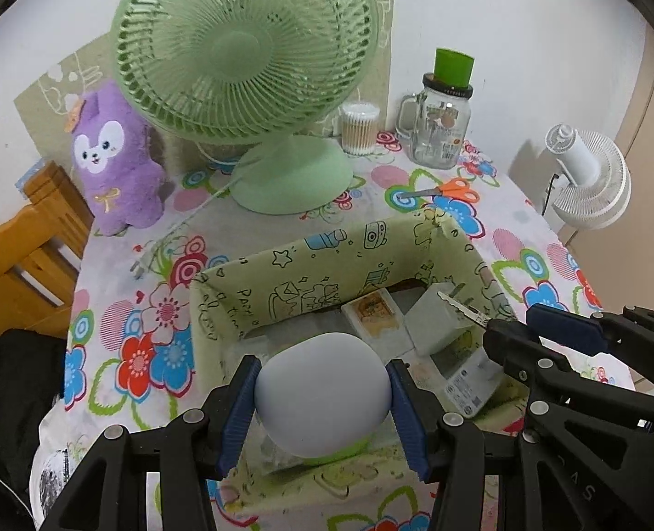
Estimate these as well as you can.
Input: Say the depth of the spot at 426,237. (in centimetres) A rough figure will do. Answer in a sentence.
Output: The range from the camera to the spot at 426,237 is 21 cm.
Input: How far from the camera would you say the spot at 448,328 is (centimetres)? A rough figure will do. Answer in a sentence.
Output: From the lens, the spot at 448,328 is about 18 cm away.
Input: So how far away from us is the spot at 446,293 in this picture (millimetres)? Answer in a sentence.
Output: The depth of the spot at 446,293 is 191 mm.
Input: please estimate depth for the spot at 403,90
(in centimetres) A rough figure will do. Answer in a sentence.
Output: From the viewpoint of this photo, the spot at 403,90 is 42 cm away.
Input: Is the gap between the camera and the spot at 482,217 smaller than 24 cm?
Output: no
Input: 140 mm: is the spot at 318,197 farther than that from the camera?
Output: yes
